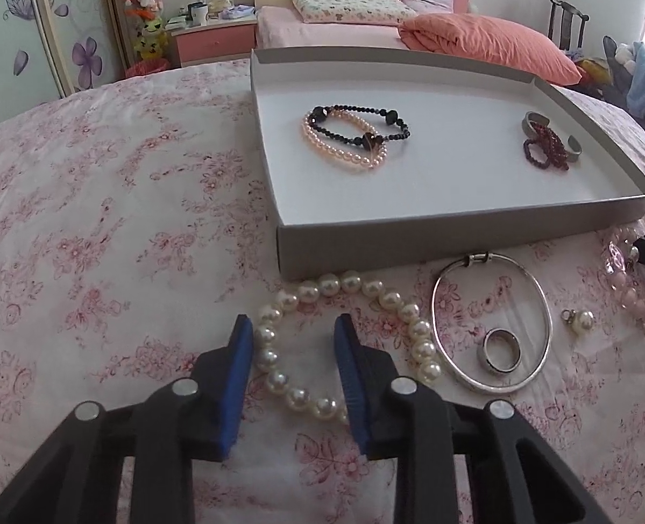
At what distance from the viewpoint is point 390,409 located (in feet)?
0.23

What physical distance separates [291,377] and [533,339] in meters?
0.11

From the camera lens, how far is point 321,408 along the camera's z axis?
0.11m

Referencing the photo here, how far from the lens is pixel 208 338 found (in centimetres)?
12.5

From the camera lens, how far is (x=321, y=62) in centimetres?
24.9

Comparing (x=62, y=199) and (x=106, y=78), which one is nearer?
(x=62, y=199)

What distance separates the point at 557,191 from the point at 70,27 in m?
1.75

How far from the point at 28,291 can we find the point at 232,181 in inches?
5.32

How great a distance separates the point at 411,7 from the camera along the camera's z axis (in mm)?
1492

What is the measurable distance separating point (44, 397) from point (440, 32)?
1380 mm

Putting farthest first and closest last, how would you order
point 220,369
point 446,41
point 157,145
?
1. point 446,41
2. point 157,145
3. point 220,369

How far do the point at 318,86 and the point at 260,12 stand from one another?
1768 millimetres

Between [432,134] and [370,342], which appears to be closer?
[370,342]

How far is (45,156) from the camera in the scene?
19.4cm

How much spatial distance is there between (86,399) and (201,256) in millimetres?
86

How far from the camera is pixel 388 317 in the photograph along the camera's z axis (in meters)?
0.14

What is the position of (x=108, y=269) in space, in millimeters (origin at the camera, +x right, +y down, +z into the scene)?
(-104, 5, 138)

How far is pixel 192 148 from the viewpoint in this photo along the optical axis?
0.648 feet

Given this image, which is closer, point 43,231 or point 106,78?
point 43,231

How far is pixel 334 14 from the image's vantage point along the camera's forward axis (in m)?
1.31

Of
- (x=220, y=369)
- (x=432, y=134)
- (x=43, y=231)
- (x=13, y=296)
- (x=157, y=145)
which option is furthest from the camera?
(x=432, y=134)

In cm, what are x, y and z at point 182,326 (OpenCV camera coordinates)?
(-5.7, 2.7, 12.6)

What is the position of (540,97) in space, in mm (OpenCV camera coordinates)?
(258, -183, 285)
